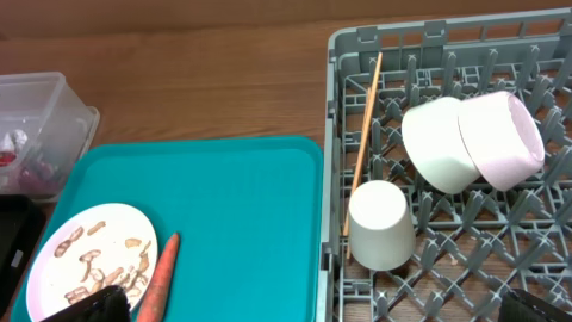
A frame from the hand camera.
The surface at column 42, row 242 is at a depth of 592 millimeters.
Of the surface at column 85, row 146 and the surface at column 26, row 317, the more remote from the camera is the surface at column 85, row 146.
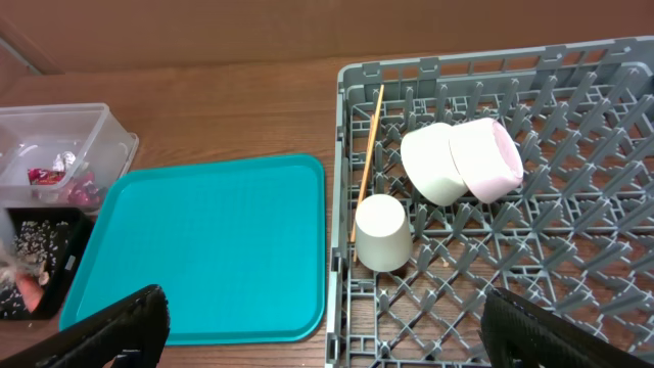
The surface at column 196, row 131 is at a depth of 686 millimeters.
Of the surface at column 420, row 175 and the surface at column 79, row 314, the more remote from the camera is the surface at column 79, row 314.
